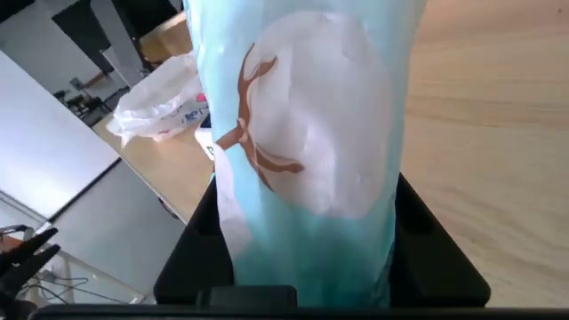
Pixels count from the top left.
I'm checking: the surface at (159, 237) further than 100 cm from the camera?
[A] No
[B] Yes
B
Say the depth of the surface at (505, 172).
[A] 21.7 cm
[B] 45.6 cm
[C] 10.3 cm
A
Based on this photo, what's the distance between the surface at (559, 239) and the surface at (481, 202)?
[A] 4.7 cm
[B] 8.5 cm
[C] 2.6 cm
A
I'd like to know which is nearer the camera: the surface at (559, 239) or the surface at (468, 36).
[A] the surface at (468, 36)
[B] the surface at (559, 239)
B
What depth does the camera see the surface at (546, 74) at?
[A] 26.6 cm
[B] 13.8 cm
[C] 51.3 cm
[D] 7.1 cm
A
